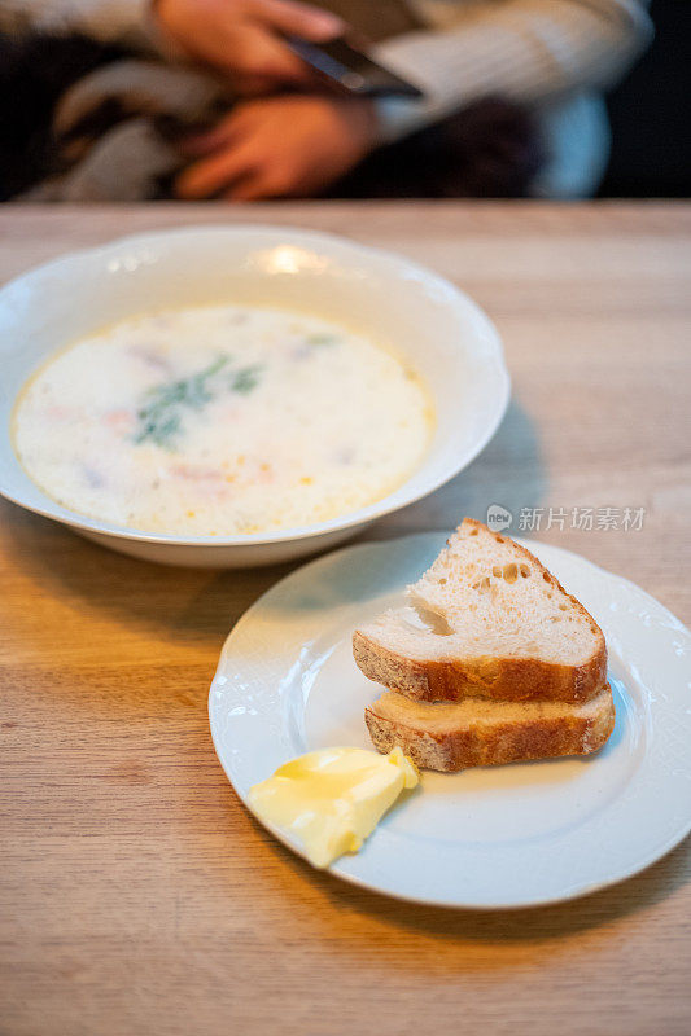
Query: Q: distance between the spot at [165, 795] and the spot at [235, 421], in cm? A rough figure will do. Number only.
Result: 21
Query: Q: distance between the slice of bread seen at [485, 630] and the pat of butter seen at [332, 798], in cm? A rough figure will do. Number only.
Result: 9
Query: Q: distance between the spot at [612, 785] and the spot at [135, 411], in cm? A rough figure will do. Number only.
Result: 30
